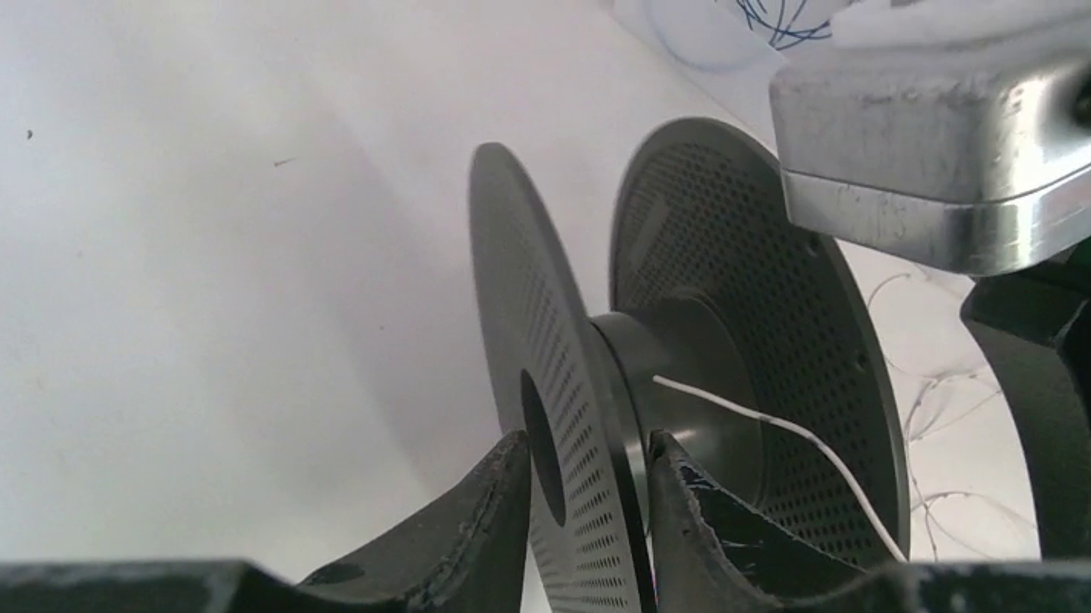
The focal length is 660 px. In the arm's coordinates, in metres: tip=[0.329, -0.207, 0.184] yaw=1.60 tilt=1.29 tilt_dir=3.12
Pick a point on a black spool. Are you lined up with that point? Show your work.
Black spool: at (687, 353)
Going straight down, the gripper lands at: (588, 447)
Gap right in the image ≈ 0.033 m
Gap up in the image ≈ 0.037 m
Image right, in the arm's axes = (cos(yaw), sin(yaw)) = (cos(1.60), sin(1.60)) = (-0.029, 1.000)
Image up, in the arm's axes = (-sin(yaw), cos(yaw)) = (-1.000, -0.029)
Move = gap right × image right + gap up × image up = 0.033 × (-0.029, 1.000) + 0.037 × (-1.000, -0.029) = (-0.038, 0.032) m
New position = tip + move = (0.329, -0.207) + (-0.038, 0.032) = (0.291, -0.175) m
Distance to move = √((-0.038)² + 0.032²) = 0.050 m
Lined up (within 0.02 m)? 0.050 ≥ 0.02, so no
